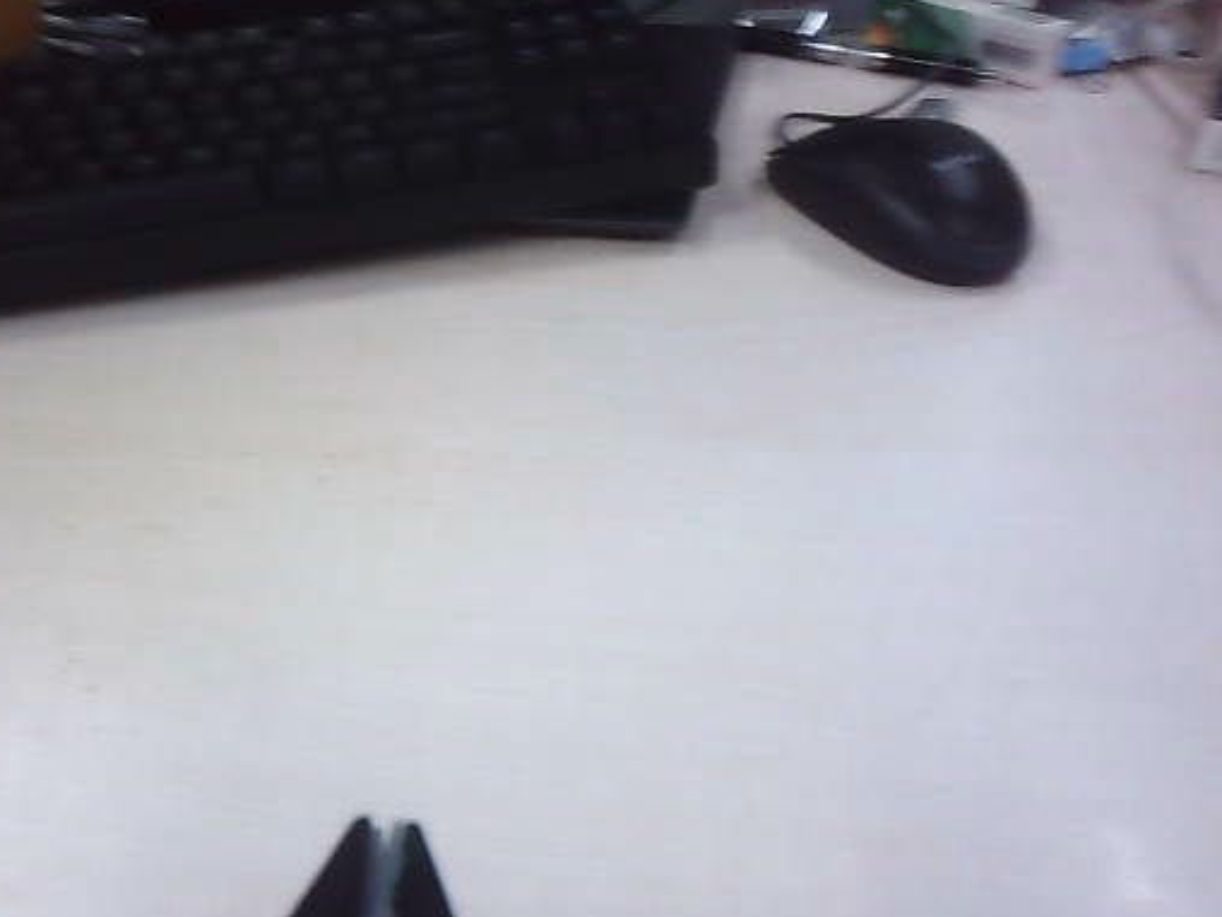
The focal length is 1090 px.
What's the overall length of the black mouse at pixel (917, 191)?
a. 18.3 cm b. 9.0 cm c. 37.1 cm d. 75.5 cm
b
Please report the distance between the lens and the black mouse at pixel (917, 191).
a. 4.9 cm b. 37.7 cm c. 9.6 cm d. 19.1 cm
b
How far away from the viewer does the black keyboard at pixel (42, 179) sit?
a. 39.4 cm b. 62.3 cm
a
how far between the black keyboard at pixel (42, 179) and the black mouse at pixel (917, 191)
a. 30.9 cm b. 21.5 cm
a
